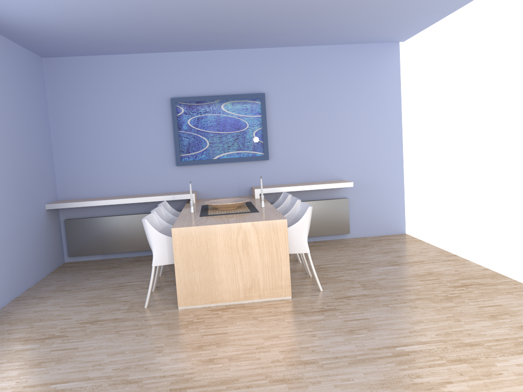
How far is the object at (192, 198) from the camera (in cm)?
483.6
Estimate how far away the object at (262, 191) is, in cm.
490.6
